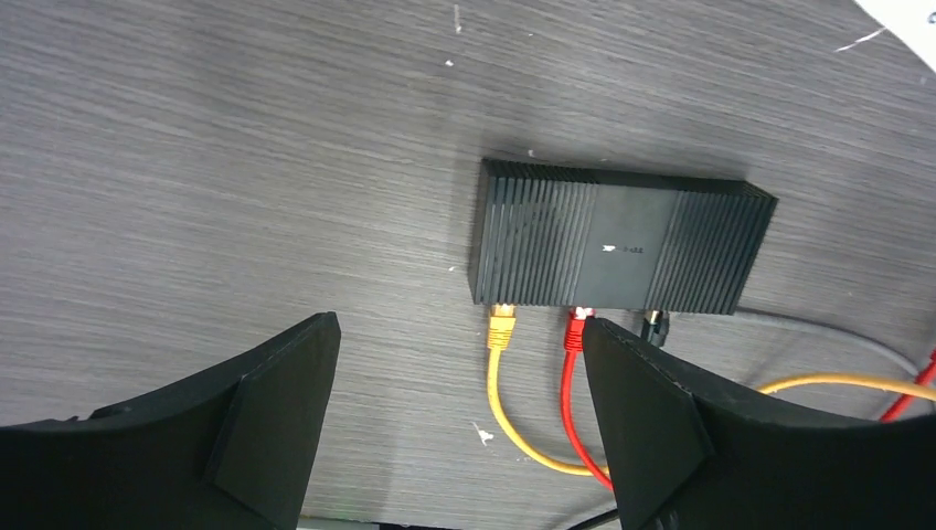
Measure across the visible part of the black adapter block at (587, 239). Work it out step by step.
Actual size ≈ 14.0 cm
Opposite edges: (476, 230), (756, 254)
Size in the image = √((756 - 476)² + (254 - 230)²) = 281 px
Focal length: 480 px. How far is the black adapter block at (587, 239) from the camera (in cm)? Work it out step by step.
Depth = focal length · actual size / size in the image = 480 · 14.0 / 281 = 23.9 cm
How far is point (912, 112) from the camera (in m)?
0.235
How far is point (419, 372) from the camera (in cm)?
28.8
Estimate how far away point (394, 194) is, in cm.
23.5
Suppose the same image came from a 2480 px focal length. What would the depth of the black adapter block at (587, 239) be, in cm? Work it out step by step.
Depth = focal length · actual size / size in the image = 2480 · 14.0 / 281 = 123.6 cm
